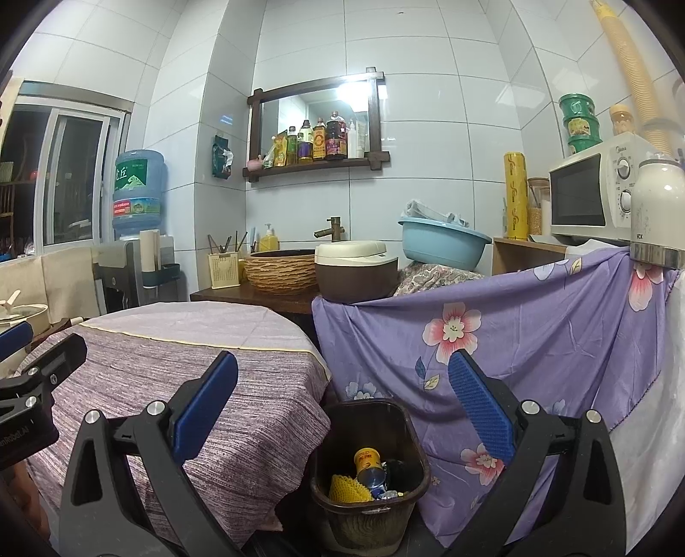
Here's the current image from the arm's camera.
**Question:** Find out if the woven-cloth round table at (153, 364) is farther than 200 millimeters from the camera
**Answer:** yes

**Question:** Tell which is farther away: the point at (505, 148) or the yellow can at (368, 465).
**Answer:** the point at (505, 148)

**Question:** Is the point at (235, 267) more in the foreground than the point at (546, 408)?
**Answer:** no

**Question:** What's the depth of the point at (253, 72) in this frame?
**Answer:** roughly 1193 millimeters

